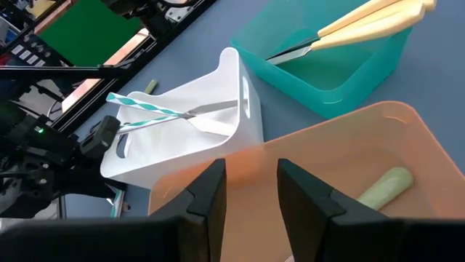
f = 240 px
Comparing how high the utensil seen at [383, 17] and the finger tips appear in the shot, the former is higher.
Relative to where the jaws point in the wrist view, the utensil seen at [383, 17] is 3 inches up.
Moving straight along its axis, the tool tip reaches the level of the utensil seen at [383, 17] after 6 inches.
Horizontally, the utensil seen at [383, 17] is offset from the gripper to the right.
